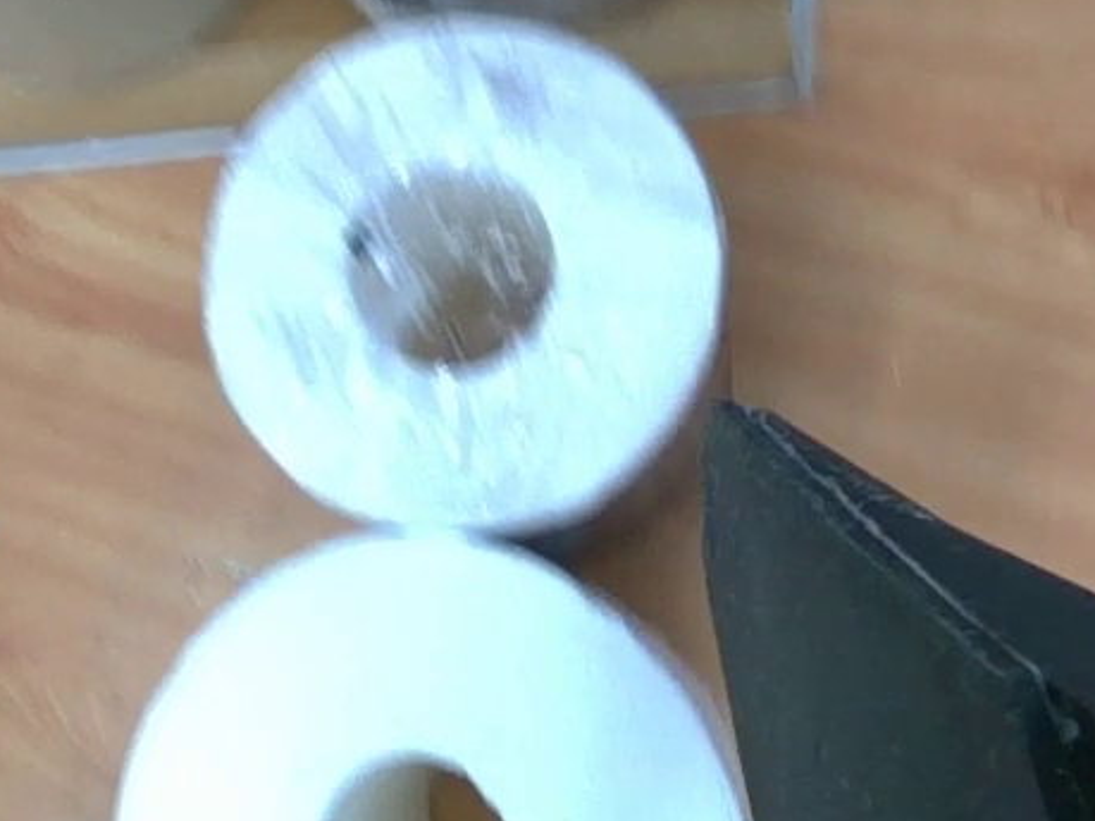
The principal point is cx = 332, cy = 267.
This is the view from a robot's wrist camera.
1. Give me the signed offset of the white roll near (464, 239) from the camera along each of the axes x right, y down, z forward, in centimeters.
2.4, -0.5, 28.8
